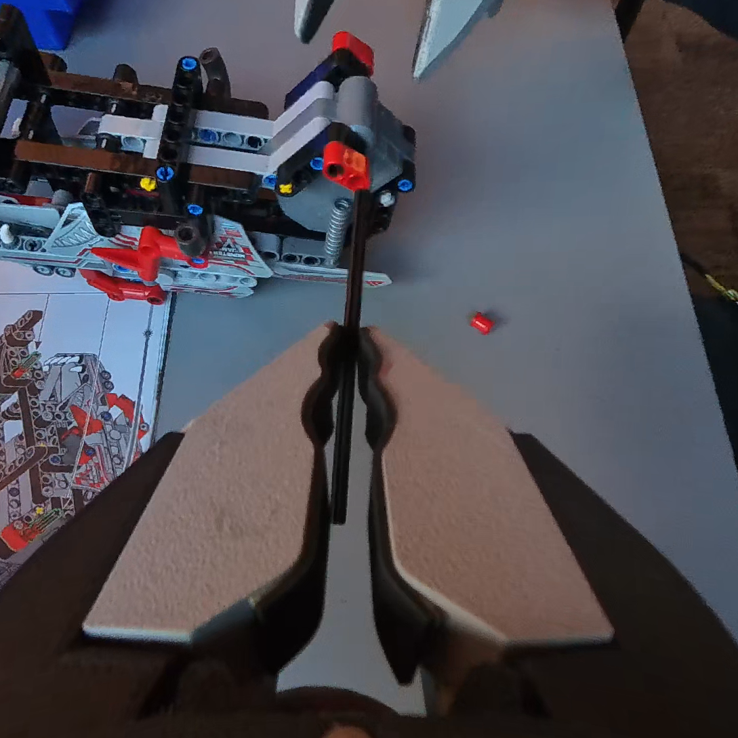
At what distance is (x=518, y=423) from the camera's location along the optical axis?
225 mm

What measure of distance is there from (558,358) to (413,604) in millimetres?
188

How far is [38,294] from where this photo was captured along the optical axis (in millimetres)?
239

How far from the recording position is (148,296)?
0.23 meters

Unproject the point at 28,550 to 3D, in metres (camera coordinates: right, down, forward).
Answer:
(-0.119, 0.064, 0.185)

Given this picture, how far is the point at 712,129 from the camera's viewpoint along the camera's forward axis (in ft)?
4.09

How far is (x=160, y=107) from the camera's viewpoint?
0.19 metres

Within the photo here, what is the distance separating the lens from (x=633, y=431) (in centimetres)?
22.5

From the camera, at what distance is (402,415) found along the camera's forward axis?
0.325 ft

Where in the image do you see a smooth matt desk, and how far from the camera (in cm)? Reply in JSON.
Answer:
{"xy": [547, 224], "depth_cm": 26.5}

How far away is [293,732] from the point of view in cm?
5.1

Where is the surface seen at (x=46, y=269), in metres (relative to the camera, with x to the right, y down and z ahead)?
(-0.132, -0.040, 0.220)

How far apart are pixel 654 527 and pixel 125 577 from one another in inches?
7.90
